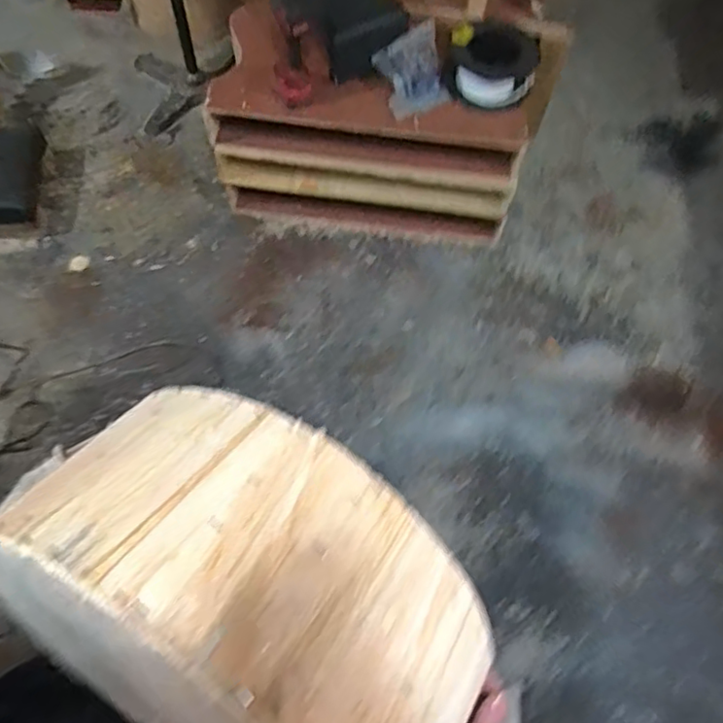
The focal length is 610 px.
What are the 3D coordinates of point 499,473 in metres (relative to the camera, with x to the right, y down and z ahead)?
(0.331, 0.268, 1.462)

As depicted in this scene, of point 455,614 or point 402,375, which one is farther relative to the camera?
point 402,375

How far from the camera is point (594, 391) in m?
1.564

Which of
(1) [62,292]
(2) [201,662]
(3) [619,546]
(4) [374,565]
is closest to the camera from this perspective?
(2) [201,662]

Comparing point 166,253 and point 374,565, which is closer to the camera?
point 374,565

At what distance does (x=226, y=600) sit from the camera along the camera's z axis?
0.295 meters

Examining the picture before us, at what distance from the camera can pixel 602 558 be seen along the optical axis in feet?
4.531

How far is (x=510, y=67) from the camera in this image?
1421 millimetres

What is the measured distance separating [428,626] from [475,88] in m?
1.384

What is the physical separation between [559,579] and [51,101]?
198.2cm

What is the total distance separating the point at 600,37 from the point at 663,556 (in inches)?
62.58

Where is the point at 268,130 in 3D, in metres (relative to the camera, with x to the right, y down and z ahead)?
(-0.227, -0.565, 1.497)

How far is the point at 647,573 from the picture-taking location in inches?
54.39

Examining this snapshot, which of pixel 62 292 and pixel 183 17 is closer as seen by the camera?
pixel 62 292

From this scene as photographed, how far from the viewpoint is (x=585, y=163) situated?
1.842 meters

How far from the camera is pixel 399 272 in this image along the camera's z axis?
66.09 inches

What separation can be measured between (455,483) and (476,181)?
762 mm

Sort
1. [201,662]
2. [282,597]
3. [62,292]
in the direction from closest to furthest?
[201,662], [282,597], [62,292]

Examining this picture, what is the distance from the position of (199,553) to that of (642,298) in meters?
1.634

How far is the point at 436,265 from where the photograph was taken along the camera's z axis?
66.59 inches

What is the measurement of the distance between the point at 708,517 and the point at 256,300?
1.258m

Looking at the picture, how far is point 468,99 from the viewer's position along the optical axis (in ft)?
4.815

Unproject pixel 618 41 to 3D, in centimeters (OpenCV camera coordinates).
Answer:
(84.1, -104.8, 200.1)
